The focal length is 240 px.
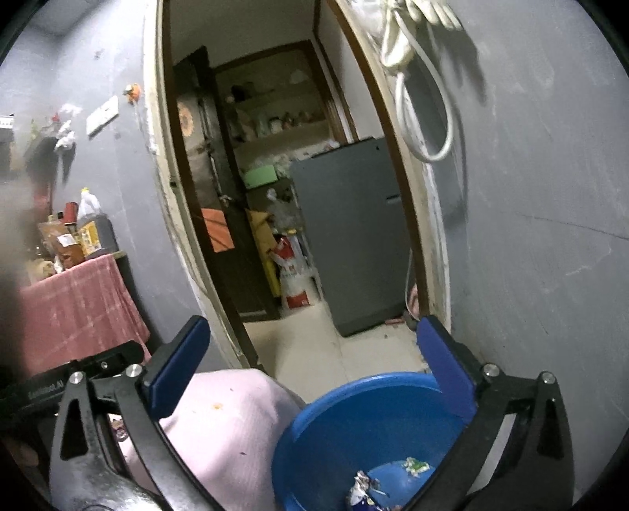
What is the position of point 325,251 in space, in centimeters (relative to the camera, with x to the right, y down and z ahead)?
(6.7, 0.8, 101.9)

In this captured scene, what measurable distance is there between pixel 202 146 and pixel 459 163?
141.1cm

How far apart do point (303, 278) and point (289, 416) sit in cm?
132.3

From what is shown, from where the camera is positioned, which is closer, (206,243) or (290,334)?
(206,243)

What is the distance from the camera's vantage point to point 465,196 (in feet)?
1.923

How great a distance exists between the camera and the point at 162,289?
2.144ft

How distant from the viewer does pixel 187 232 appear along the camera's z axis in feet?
2.121

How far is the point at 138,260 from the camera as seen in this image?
62.9 cm

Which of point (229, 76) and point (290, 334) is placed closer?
point (290, 334)

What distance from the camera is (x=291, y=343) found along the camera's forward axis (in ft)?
4.050

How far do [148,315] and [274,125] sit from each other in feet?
5.466

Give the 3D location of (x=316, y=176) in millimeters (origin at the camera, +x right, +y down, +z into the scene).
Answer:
(28, -299, 955)

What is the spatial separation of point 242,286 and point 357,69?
4.954ft

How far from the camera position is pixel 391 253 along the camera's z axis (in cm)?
104.3

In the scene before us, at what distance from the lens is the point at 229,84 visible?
64.77 inches

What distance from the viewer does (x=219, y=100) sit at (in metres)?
1.347

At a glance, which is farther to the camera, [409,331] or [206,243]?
[409,331]

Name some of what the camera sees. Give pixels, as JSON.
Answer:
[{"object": "red cloth", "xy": [75, 307]}]
